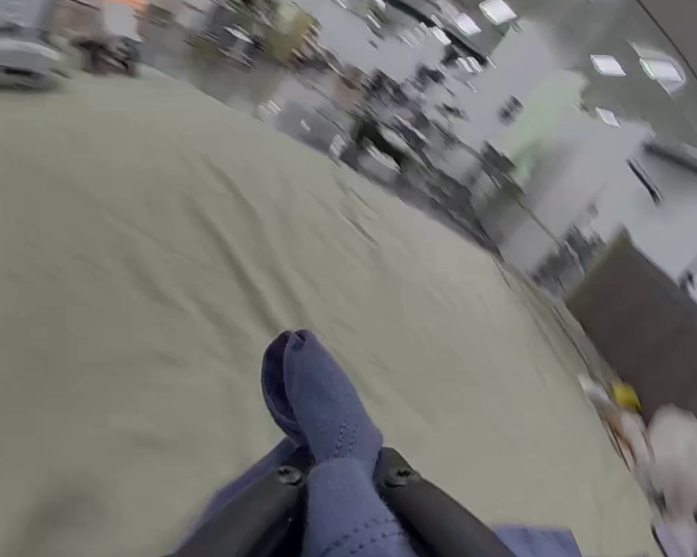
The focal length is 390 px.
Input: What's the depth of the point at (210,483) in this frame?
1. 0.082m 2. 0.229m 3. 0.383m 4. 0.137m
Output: 2. 0.229m
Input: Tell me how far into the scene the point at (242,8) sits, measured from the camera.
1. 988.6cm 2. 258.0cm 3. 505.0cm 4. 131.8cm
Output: 3. 505.0cm
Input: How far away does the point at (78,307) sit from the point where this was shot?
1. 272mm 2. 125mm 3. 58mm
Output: 1. 272mm
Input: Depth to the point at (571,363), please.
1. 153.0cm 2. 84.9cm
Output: 2. 84.9cm
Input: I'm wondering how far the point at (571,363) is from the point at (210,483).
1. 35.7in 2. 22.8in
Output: 1. 35.7in
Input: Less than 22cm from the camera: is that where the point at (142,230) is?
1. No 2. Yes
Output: 1. No
